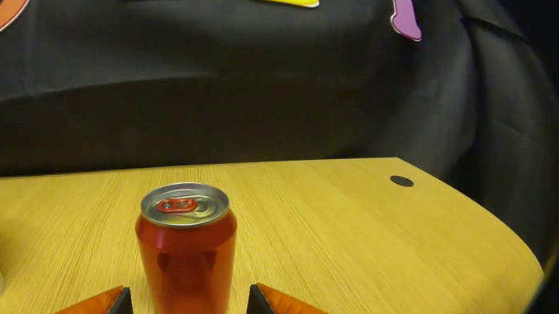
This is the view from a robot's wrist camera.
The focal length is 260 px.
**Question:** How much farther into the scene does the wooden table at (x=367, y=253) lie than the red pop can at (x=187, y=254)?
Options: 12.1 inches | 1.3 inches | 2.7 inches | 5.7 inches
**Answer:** 5.7 inches

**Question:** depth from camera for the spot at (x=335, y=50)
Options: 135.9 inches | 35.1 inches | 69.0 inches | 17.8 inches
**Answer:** 17.8 inches

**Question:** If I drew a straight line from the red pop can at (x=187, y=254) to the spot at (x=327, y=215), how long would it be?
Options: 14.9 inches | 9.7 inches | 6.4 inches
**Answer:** 9.7 inches

